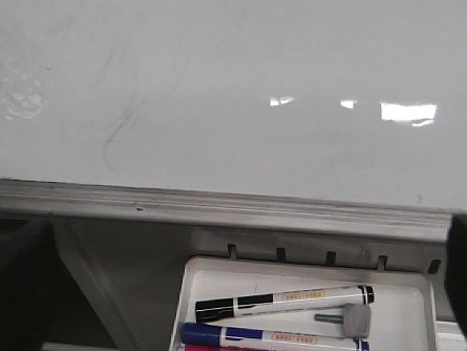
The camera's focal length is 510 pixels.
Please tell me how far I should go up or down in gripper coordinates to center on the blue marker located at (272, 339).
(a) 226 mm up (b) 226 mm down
(b)
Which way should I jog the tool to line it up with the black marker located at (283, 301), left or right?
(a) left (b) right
(b)
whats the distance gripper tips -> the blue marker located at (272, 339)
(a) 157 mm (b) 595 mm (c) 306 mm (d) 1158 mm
(c)
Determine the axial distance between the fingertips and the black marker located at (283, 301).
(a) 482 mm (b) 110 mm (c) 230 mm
(c)
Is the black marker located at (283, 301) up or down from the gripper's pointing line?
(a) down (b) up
(a)
